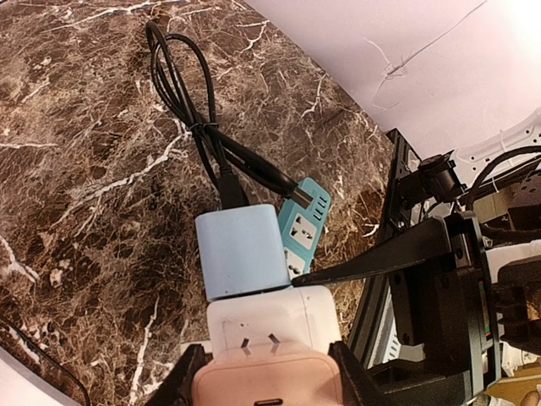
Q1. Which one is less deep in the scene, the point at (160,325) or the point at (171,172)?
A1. The point at (160,325).

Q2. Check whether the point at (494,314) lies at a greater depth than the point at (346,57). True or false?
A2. False.

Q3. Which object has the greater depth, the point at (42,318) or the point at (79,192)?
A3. The point at (79,192).

